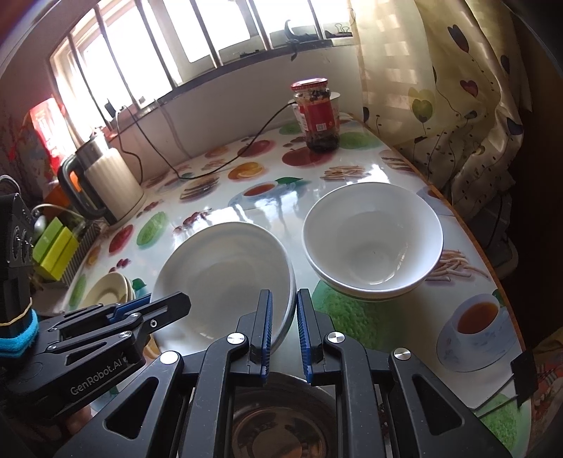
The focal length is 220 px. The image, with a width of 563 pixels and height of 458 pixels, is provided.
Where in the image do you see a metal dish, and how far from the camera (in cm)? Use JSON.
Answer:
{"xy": [282, 419], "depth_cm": 11.8}

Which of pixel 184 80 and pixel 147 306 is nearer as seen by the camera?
pixel 147 306

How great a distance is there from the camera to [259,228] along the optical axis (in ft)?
0.504

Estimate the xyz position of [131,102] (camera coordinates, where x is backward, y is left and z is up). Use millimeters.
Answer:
(-445, 462, 422)

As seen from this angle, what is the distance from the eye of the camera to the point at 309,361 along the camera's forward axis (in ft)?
0.230

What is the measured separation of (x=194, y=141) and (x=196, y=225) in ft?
1.233

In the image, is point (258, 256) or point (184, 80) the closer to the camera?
point (258, 256)

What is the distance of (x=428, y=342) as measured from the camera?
0.131 meters

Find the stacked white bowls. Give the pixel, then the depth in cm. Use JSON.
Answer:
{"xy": [373, 243], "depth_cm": 18.8}

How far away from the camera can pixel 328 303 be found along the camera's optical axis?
0.186 metres

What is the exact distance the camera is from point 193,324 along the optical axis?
152 mm

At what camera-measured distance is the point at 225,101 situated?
489 millimetres

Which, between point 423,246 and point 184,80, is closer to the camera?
point 423,246

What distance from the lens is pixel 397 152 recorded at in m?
0.321

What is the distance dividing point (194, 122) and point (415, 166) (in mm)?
592

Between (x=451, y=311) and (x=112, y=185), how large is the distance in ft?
2.104

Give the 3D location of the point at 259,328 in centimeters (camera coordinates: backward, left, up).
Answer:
(-8.7, 0.9, -3.8)

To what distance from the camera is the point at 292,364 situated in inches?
6.22

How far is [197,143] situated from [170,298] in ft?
1.871
